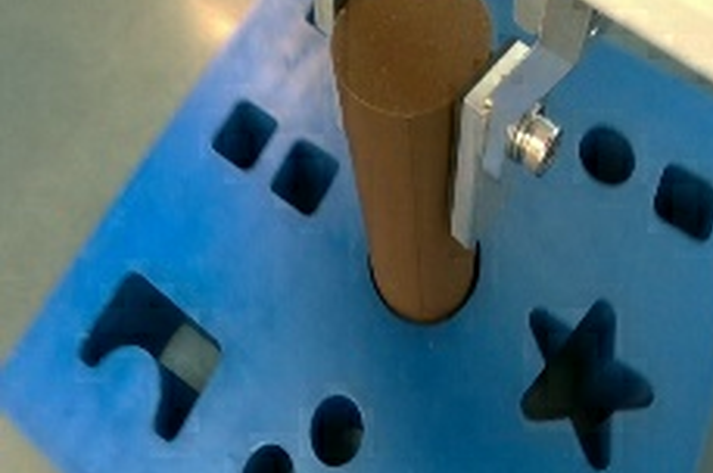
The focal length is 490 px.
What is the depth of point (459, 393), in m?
0.170
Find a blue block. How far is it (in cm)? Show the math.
Location: (244, 241)
Edge pixels: (83, 254), (708, 423)
Apparent size = √((708 - 83)² + (423 - 254)²) = 647 px
Real size ≈ 23.8 cm
Distance from the camera = focal length × real size / apparent size = 490 × 23.8 / 647 = 18.0 cm
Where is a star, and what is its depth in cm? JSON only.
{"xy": [583, 381], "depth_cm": 20.2}
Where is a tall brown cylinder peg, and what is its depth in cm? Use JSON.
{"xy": [409, 48], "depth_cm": 11.6}
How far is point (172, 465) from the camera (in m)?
0.167
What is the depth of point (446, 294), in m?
0.170
